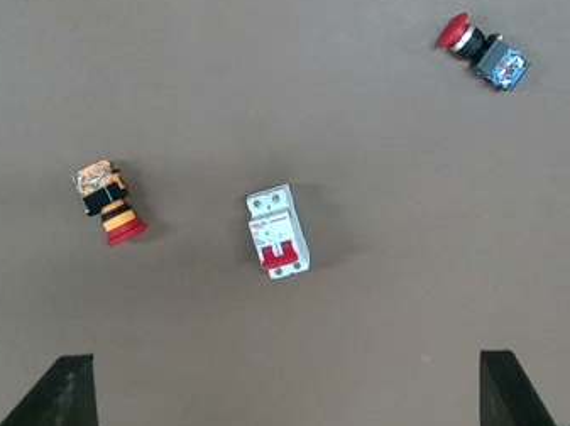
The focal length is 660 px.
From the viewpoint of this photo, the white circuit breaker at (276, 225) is 0.564 metres away.
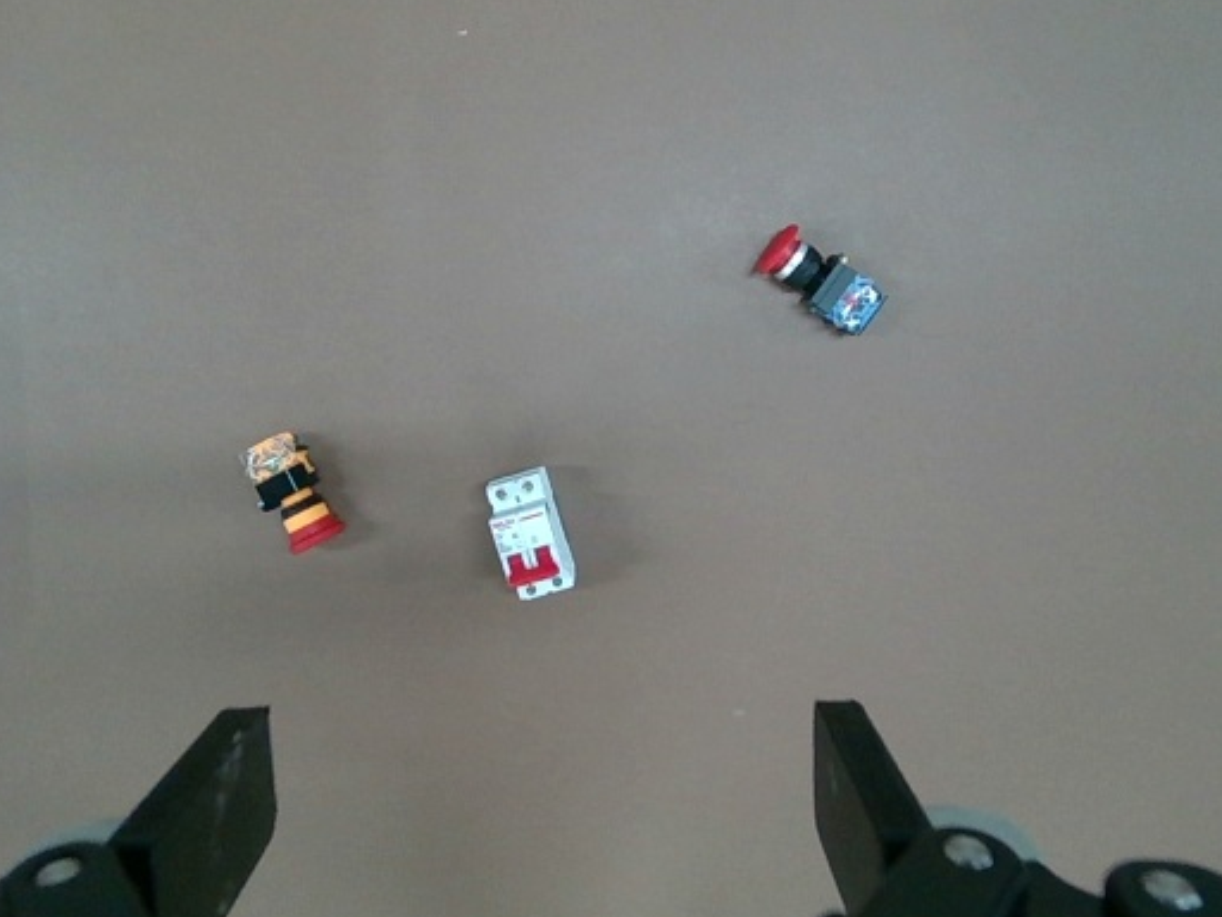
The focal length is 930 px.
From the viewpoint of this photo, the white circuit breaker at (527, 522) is 0.563 metres away.
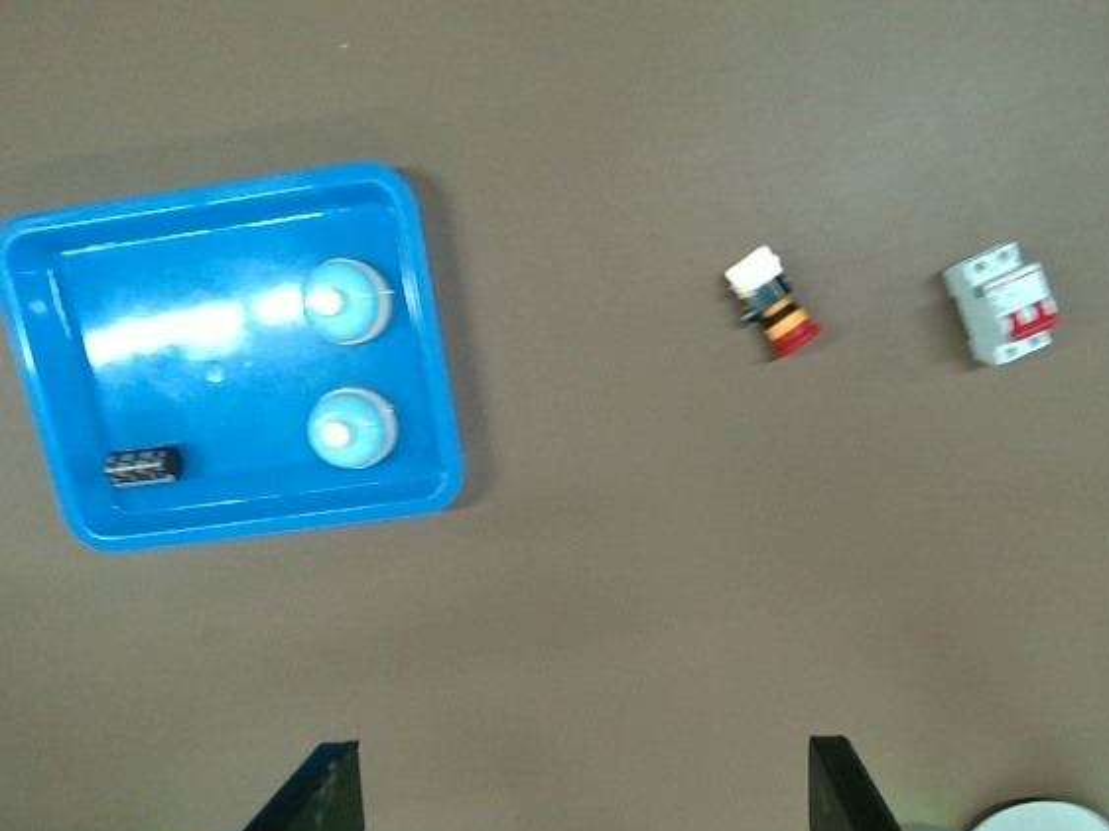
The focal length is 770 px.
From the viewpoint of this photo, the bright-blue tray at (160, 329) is 0.603 metres away.
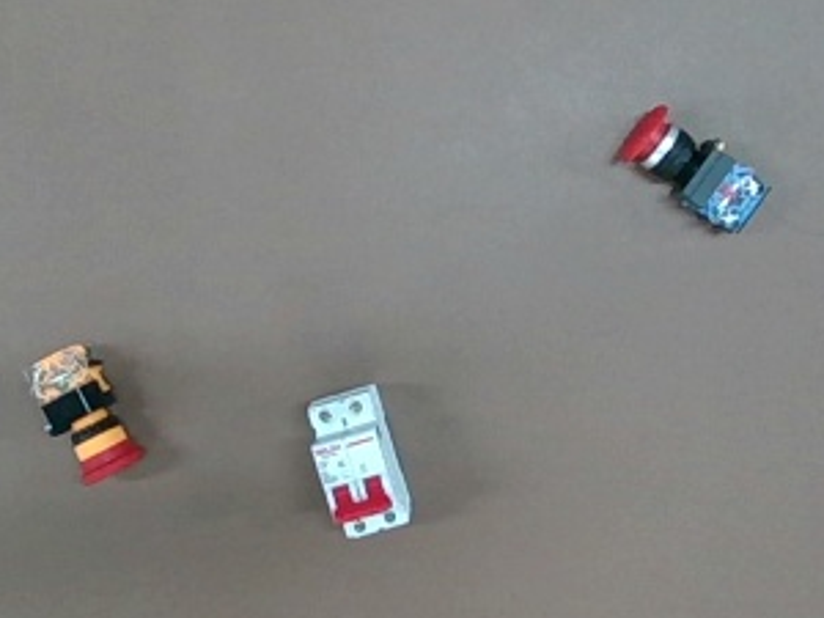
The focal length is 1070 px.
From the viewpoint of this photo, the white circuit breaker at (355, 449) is 0.563 metres away.
